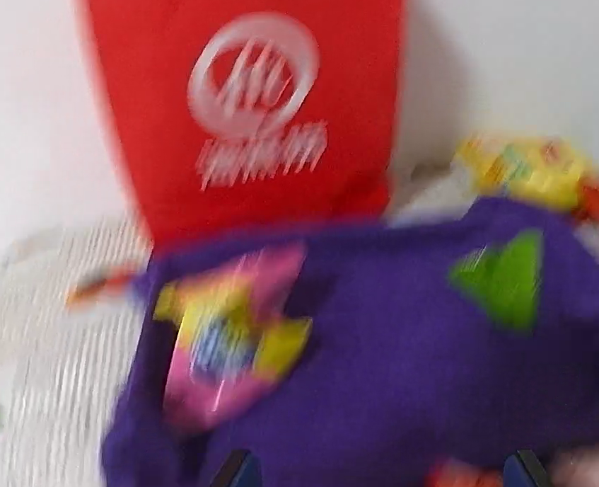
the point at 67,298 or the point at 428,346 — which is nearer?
the point at 428,346

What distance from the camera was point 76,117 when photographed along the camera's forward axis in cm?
39.5

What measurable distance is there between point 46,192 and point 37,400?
0.811 ft

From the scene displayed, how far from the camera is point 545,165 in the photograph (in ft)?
1.35

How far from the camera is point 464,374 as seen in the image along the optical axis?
0.847 feet

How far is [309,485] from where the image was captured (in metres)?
0.18

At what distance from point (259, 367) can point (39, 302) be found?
0.883 feet

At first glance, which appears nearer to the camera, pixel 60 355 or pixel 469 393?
pixel 469 393

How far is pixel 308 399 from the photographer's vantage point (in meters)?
0.26

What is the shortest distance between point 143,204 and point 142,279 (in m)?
0.06

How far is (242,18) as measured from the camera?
27.1cm

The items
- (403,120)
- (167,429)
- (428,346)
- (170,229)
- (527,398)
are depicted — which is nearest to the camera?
(167,429)

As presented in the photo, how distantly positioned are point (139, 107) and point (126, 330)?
171 mm

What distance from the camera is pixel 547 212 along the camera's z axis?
1.102ft

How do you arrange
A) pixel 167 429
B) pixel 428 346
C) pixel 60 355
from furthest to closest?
pixel 60 355, pixel 428 346, pixel 167 429

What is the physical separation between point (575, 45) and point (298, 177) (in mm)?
386

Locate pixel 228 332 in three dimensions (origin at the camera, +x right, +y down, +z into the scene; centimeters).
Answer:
(-4.0, 4.8, 23.9)

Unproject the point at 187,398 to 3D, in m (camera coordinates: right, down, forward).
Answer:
(-0.068, 0.087, 0.239)

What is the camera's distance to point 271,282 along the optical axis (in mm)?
273

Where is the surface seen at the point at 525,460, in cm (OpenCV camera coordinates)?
(5.6, 5.3, 8.8)

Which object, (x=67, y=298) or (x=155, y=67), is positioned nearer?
(x=155, y=67)

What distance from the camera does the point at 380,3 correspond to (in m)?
0.28

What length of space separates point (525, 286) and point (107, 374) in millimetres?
305
